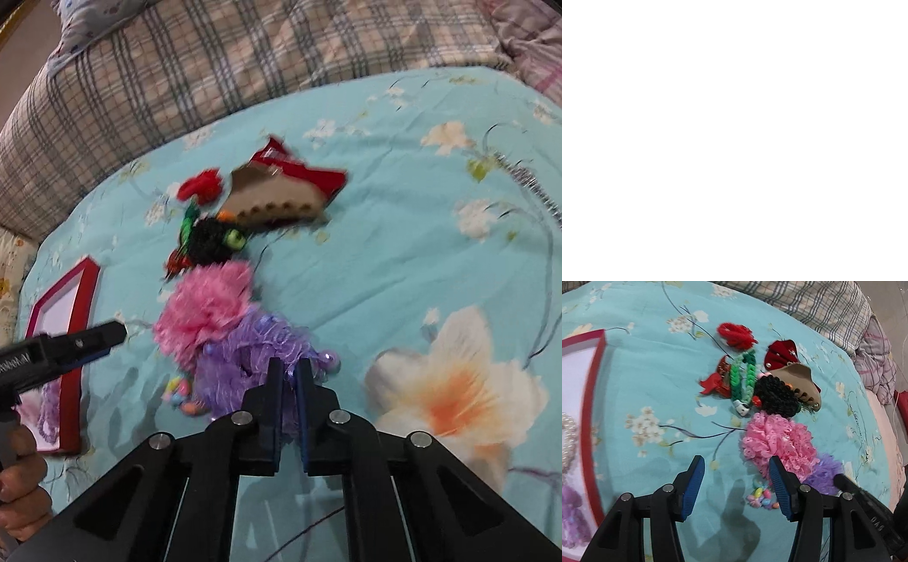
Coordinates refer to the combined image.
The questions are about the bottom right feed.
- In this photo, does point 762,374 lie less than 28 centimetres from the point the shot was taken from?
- Yes.
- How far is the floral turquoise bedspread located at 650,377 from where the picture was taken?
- Around 16.5 centimetres.
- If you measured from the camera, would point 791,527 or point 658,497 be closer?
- Going with point 658,497.
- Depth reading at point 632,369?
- Looks like 15.5 centimetres.
